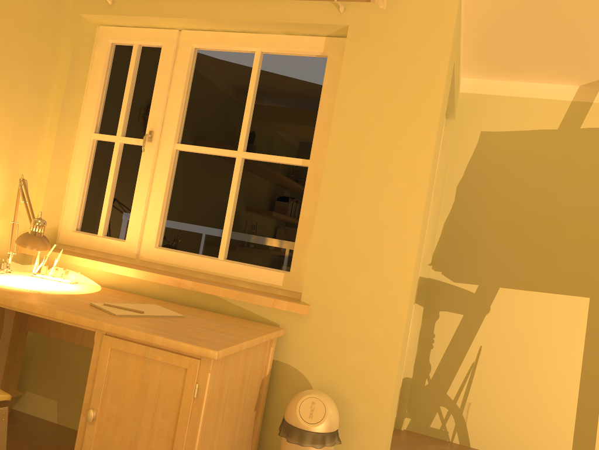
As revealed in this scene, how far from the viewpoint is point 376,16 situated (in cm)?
230

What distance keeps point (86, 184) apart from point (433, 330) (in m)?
2.34

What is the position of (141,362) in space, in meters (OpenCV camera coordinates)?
(-0.53, 0.46, 1.72)

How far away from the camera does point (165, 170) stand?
269 cm

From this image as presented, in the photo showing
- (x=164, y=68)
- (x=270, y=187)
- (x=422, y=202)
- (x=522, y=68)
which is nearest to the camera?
(x=422, y=202)

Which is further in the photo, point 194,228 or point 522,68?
point 522,68

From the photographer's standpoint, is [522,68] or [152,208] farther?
[522,68]

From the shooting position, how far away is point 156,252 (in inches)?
105

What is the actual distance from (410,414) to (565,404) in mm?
946

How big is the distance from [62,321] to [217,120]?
1.27m

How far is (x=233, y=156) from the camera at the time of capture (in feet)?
8.51

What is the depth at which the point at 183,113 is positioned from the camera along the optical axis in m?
2.72

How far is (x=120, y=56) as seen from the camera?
2.86 metres

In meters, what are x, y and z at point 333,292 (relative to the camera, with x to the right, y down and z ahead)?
(0.15, 0.29, 2.25)

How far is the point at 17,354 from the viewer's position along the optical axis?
2.59 metres

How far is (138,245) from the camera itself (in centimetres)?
271

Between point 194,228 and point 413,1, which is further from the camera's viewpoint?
point 194,228

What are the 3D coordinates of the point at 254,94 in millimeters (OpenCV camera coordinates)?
(-225, -655, 2609)

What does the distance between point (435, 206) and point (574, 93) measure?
1.13 metres

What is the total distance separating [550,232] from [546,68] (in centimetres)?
101

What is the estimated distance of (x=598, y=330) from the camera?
3180 millimetres

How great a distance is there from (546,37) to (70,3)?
2.54 meters

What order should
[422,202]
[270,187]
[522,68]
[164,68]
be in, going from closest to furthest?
[422,202] < [270,187] < [164,68] < [522,68]
